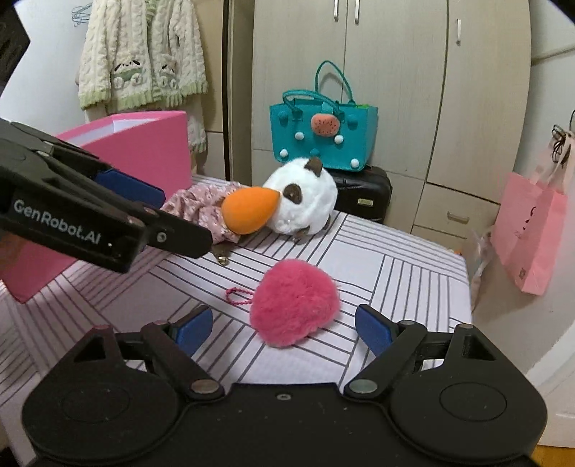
camera range to the point at column 156, row 53 = 0.763 metres
range to the point at column 430, row 42 = 0.588 metres
the fluffy pink pompom at column 295, row 304 camera distance = 0.156 metres
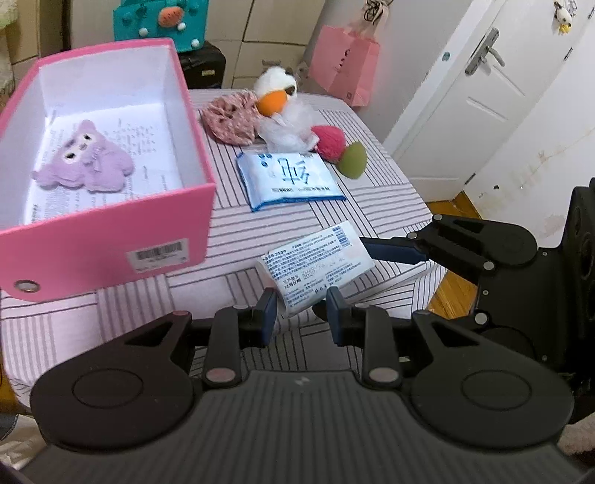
camera range to the purple plush toy at column 87, row 164 = 0.224 metres
range to the pink box at column 108, row 238 = 0.152 metres
the pink cloth at column 231, row 119 camera distance = 0.340 metres
